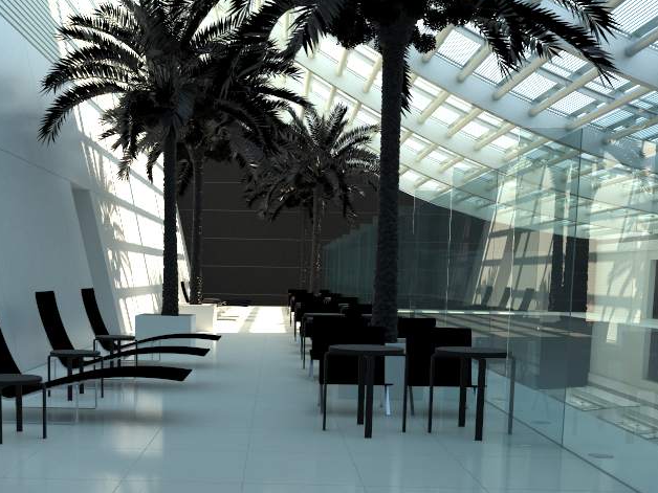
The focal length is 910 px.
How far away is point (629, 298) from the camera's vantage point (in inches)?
259

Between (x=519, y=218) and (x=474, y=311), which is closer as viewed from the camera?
(x=519, y=218)

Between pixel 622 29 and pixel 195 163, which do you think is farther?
pixel 195 163

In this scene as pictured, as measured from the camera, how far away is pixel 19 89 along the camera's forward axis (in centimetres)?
1599

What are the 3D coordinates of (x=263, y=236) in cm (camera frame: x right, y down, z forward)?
(-294, -44, 4139)

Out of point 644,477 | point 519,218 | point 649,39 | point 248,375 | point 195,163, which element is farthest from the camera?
point 195,163

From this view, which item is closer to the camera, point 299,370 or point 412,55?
point 299,370

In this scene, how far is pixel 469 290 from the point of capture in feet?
35.0

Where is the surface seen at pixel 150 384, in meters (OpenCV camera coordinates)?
(-2.25, 1.73, 11.30)

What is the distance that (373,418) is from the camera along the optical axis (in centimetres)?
908

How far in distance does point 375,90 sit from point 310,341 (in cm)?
1176

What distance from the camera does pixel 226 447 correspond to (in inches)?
286

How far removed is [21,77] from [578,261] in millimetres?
11804

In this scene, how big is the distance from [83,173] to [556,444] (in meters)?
14.8

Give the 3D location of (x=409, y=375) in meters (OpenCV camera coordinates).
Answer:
(0.86, 1.39, 9.83)

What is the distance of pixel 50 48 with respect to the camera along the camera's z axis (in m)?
19.7

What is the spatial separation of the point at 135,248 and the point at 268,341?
780cm

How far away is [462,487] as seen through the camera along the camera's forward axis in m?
6.12

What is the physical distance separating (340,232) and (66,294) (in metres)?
26.2

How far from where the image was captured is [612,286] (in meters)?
6.92

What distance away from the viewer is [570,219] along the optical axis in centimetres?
785

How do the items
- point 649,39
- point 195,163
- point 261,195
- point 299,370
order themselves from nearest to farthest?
point 299,370, point 649,39, point 195,163, point 261,195

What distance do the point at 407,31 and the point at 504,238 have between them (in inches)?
108
